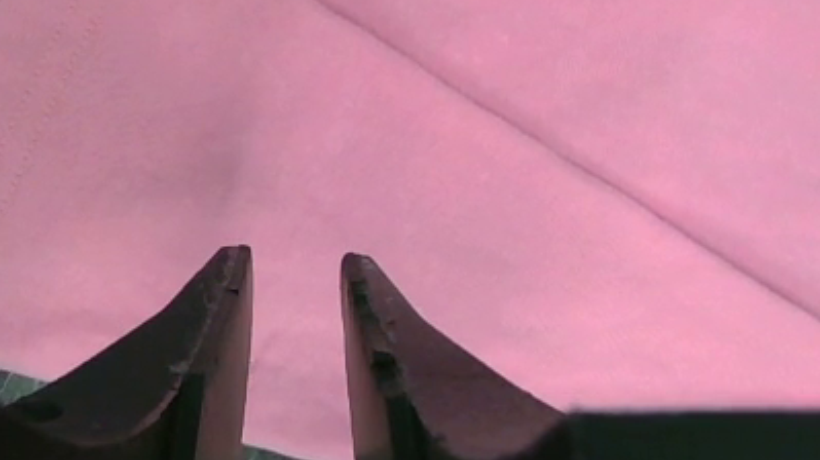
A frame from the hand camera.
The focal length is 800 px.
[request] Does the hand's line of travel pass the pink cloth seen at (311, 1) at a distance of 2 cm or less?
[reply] Yep.
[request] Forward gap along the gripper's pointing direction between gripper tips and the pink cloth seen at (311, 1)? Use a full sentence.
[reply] The gripper's remaining advance to be level with the pink cloth seen at (311, 1) is 9.4 cm.
